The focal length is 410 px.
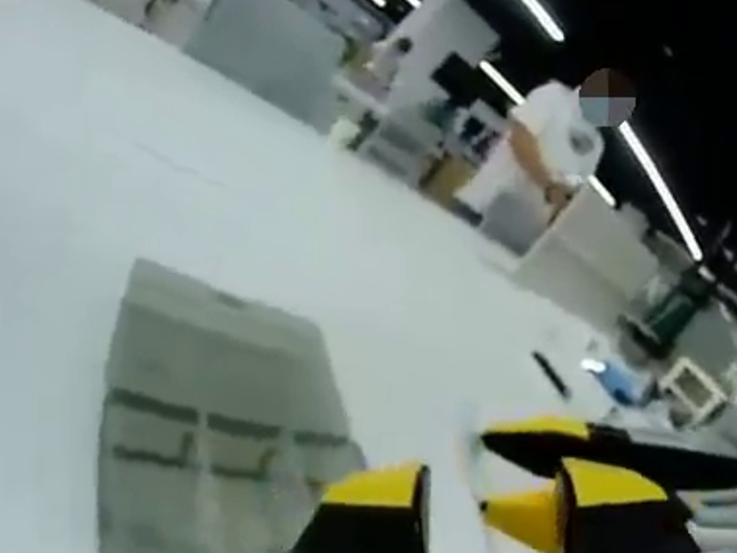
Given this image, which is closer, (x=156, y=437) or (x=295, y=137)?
(x=156, y=437)

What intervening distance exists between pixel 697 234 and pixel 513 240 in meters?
4.080

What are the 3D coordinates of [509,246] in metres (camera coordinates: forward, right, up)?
(1.599, 0.566, 0.125)

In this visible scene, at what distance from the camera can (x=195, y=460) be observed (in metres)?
0.220

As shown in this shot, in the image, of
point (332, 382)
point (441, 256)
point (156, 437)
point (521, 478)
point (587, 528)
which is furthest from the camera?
point (441, 256)

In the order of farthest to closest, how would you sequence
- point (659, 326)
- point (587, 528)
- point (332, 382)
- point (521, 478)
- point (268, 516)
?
point (659, 326) > point (521, 478) > point (332, 382) > point (268, 516) > point (587, 528)

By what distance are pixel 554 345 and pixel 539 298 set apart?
34.4 centimetres

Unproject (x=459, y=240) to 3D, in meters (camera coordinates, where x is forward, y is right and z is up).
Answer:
(1.139, 0.252, 0.102)

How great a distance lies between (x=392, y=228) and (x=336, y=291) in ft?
1.236

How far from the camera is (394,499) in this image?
0.085 meters

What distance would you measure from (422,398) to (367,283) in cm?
19.9

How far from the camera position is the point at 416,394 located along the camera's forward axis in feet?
1.401

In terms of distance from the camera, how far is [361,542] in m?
0.071

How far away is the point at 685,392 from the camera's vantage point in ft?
3.035

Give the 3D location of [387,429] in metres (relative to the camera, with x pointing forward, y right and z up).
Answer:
(0.356, 0.012, -0.136)

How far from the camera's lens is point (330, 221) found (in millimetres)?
667

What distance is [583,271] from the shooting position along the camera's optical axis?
47.98 inches

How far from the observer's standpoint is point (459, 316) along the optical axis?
2.223 feet

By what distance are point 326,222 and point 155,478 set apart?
50.0 centimetres

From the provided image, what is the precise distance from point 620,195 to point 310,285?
4.827 metres

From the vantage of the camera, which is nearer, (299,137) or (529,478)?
(529,478)

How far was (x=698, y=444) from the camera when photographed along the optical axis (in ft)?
0.440

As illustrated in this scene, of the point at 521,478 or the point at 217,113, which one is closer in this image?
the point at 521,478
